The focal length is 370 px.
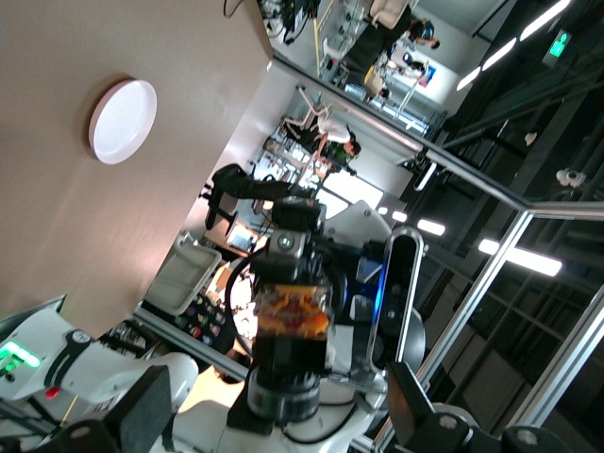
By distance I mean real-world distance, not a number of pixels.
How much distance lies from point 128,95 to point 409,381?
2.562 feet

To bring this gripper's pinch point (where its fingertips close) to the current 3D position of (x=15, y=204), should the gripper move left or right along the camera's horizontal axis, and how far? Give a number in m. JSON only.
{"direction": "left", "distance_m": 0.476}

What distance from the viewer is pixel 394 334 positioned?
9.03 inches

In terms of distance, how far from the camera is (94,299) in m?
1.089

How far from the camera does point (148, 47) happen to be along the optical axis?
0.716m

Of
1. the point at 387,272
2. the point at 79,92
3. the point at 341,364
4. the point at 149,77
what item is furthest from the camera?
the point at 149,77

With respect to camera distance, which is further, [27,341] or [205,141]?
[205,141]

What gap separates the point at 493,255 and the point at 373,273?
53.15 inches

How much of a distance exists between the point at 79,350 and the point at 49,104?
502mm

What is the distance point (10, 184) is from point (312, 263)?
1.983 ft

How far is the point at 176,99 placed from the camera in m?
0.923

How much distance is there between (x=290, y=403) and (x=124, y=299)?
1298mm

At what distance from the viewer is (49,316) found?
0.807m

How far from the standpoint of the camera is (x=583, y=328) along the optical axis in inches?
35.20

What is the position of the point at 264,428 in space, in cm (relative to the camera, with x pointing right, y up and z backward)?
(-3.5, -17.4, -31.8)

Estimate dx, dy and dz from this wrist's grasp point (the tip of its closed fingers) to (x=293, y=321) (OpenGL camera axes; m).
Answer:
(0.004, 0.013, -0.034)

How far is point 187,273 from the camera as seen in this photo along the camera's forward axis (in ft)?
6.410

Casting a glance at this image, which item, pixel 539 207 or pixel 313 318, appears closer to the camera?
pixel 313 318

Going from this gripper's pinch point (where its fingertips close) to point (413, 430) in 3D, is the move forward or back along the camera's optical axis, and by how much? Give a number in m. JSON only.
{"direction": "back", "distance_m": 0.052}

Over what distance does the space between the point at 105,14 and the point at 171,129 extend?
0.413 meters

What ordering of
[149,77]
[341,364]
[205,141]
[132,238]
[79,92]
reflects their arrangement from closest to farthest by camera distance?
[341,364]
[79,92]
[149,77]
[132,238]
[205,141]

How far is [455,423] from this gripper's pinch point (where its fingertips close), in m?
0.082

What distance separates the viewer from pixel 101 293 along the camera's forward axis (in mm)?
1115

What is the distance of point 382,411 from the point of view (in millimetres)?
474

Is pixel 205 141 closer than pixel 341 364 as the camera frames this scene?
No

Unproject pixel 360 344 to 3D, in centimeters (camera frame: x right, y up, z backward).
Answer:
(3.8, -7.8, -25.0)

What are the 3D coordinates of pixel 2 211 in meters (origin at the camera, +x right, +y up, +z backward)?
(-0.494, 0.031, -0.591)
